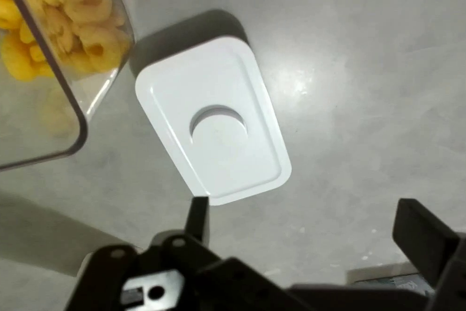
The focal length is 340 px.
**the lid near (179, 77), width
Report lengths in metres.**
approx. 0.10 metres

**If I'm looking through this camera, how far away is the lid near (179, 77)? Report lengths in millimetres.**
approx. 284 millimetres

